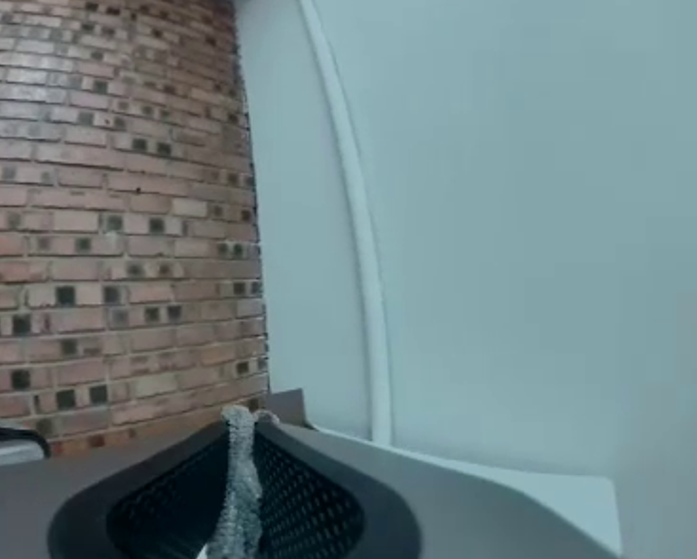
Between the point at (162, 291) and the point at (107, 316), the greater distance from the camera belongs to the point at (162, 291).
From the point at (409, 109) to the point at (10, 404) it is 1.027m.
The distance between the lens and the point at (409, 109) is 0.550m.
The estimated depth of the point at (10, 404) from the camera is 0.279m.
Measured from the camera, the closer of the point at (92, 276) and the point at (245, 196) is the point at (92, 276).
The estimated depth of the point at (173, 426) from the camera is 0.576m.
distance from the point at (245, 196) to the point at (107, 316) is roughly 0.549m
